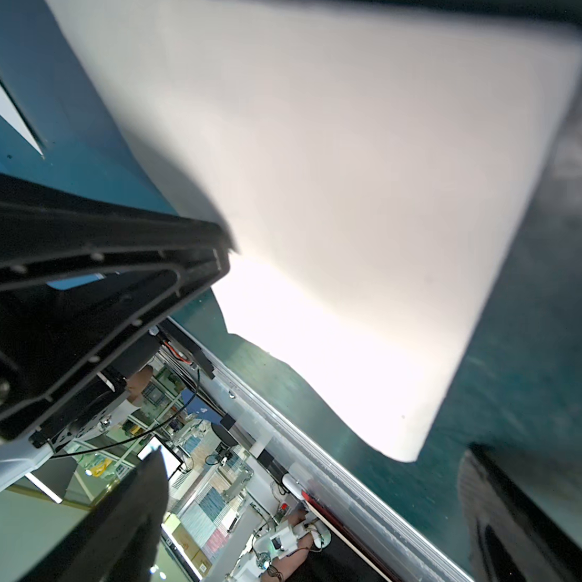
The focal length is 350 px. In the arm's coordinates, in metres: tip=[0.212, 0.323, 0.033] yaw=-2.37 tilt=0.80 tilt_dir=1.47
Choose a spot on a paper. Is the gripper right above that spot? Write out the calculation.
Paper: pixel (356, 129)
Spot straight below the gripper: (371, 383)
Offset right in the image ≈ -0.014 m
Offset up in the image ≈ 0.078 m
Image right, in the arm's axes = (cos(yaw), sin(yaw)) = (cos(-2.37), sin(-2.37)) = (-0.717, -0.697)
Image up, in the arm's axes = (-sin(yaw), cos(yaw)) = (0.697, -0.717)
Move = offset right · image right + offset up · image up = -0.014 · (-0.717, -0.697) + 0.078 · (0.697, -0.717) = (0.064, -0.046) m
Target = tip + move = (0.212, 0.323) + (0.064, -0.046) = (0.276, 0.277) m
Length of the move = √(0.064² + (-0.046)²) = 0.079 m
Lined up (within 0.02 m)? 0.079 ≥ 0.02, so no
